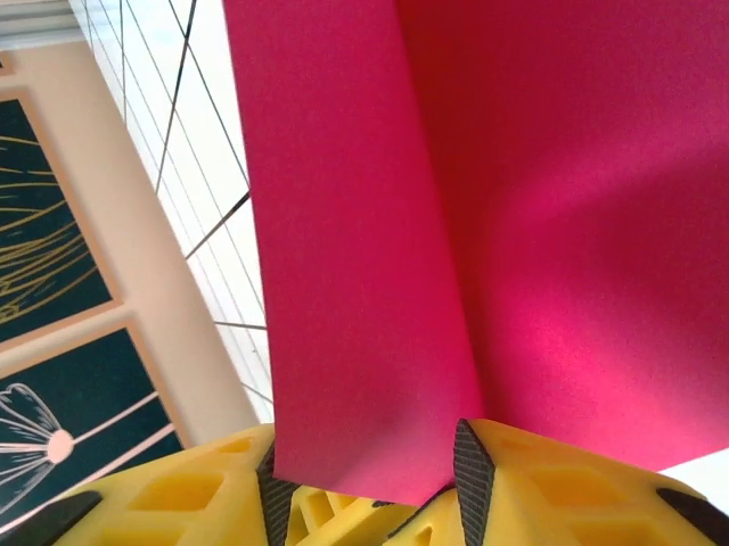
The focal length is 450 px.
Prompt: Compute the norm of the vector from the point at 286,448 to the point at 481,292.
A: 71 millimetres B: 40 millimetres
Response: A

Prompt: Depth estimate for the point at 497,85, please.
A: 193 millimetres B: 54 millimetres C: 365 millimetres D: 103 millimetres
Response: D

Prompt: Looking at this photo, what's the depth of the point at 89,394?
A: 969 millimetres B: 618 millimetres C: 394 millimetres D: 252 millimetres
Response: B

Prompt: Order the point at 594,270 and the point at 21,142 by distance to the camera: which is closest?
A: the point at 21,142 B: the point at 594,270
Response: B

